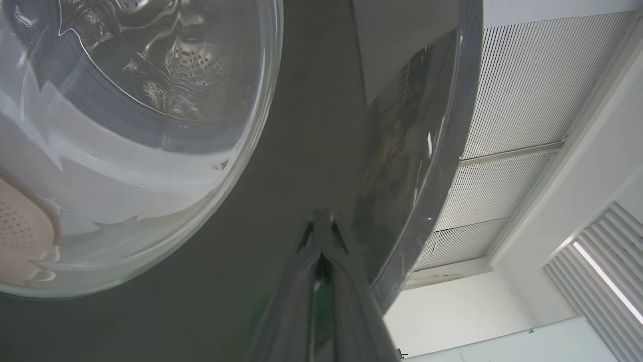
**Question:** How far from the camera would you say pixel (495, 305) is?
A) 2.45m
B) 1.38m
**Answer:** A)

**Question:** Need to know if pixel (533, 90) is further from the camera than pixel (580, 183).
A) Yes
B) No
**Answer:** B)

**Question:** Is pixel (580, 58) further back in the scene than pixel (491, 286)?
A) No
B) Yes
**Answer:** A)

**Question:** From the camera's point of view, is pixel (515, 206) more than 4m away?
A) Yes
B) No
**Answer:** B)

